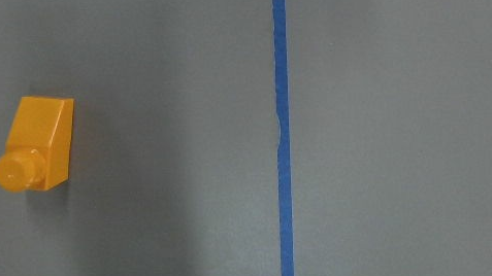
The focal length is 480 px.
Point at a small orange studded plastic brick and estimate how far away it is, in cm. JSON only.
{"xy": [35, 144], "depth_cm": 33.2}
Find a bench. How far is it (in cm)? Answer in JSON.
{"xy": [434, 147], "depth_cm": 37.7}
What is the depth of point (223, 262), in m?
0.371
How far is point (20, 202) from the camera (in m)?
0.366
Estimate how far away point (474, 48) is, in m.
0.377
